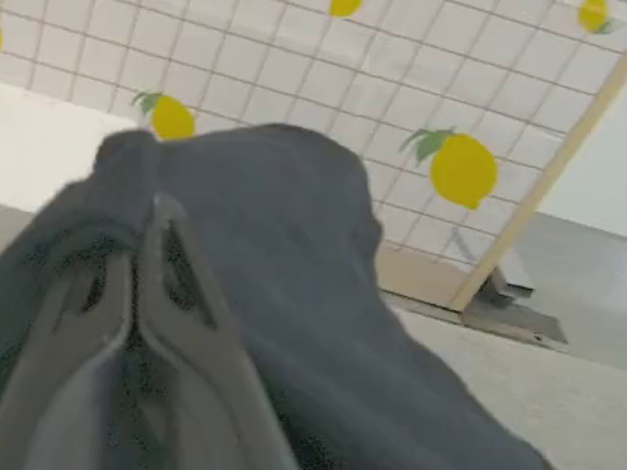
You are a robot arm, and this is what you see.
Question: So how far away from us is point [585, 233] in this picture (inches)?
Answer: approximately 50.8 in

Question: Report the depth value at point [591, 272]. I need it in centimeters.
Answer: approximately 132.5 cm

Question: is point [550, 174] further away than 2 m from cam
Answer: no

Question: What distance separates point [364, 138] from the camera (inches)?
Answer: approximately 35.5 in

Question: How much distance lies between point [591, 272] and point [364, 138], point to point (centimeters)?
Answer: approximately 58.2 cm

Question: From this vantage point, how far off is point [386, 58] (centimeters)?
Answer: approximately 85.5 cm

